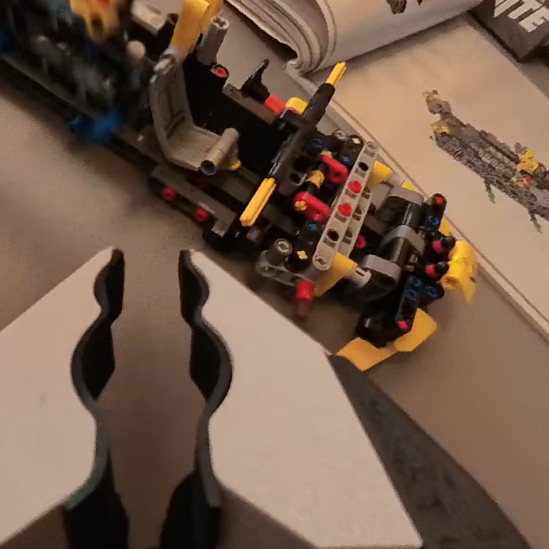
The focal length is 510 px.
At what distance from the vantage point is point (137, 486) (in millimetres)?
154

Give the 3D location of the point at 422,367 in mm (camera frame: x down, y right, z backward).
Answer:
(41, 59, -241)

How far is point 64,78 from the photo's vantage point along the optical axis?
0.662 ft

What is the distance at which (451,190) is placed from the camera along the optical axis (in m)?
0.314

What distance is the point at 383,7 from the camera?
317 mm

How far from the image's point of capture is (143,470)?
15.8 centimetres

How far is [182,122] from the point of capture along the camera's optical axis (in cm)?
21.6

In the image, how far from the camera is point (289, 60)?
1.024 feet

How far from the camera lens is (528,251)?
0.320m

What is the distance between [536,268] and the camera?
314 mm

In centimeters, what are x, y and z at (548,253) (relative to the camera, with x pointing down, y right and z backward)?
(-1.0, 14.3, -32.7)
